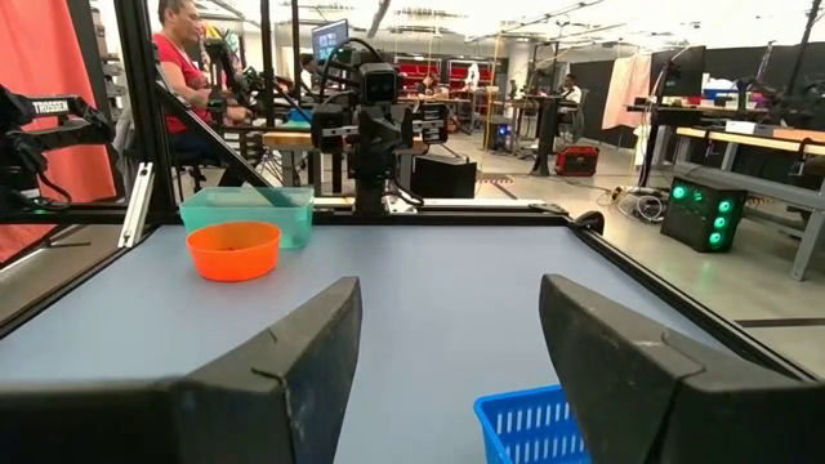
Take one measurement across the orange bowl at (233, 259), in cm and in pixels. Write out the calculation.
True size ≈ 10.4 cm
Opposite edges: (190, 251), (277, 251)
Size in pixels = 277 − 190 = 87 px
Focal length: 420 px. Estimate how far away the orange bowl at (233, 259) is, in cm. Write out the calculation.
Depth = focal length × true size ÷ size in pixels = 420 × 10.4 ÷ 87 = 50.2 cm
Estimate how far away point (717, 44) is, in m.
3.587
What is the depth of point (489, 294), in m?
0.509
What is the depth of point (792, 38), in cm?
322.8
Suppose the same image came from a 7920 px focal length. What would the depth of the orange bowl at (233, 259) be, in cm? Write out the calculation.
Depth = focal length × true size ÷ size in pixels = 7920 × 10.4 ÷ 87 = 946.8 cm
